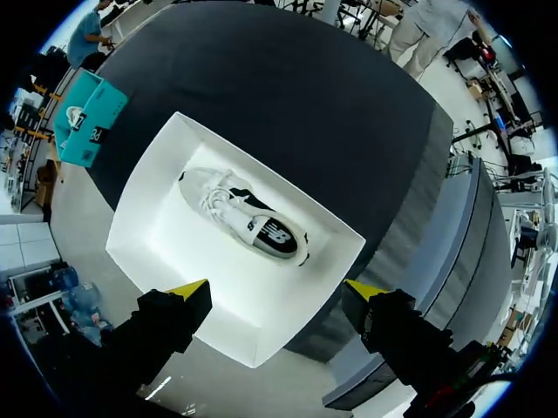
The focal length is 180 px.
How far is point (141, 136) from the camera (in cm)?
38.5
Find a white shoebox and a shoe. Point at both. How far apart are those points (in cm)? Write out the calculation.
White shoebox: at (161, 243), depth ≈ 38.2 cm
Shoe: at (215, 193), depth ≈ 31.0 cm
Offset in the image plane ≈ 20.5 cm
Depth offset = 38.2 - 31.0 = 7.2 cm
Distance = √(offset in the image plane² + depth offset²) = √(20.5² + 7.2²) = 21.7 cm
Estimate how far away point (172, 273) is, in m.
0.366
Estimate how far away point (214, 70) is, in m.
0.388
